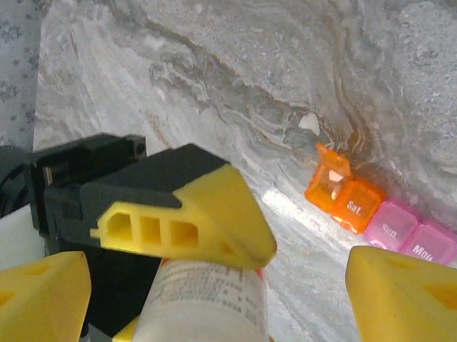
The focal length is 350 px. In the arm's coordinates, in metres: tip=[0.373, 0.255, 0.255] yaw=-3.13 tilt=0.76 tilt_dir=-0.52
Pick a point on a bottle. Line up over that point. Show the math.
Bottle: pixel (201, 305)
Where the gripper would land: (406, 153)
Error right in the picture ≈ -0.009 m
Error up in the picture ≈ -0.016 m
Picture right, in the arm's axes = (cos(yaw), sin(yaw)) = (cos(-3.13), sin(-3.13)) = (-1.000, -0.012)
Picture up, in the arm's axes = (-sin(yaw), cos(yaw)) = (0.012, -1.000)
Move = error right × picture right + error up × picture up = -0.009 × (-1.000, -0.012) + (-0.016) × (0.012, -1.000) = (0.009, 0.016) m
Target = tip + move = (0.373, 0.255) + (0.009, 0.016) = (0.382, 0.271) m
Distance to move = √(0.009² + 0.016²) = 0.018 m
Lined up to begin with (within 0.02 m)? 0.018 < 0.02, so yes
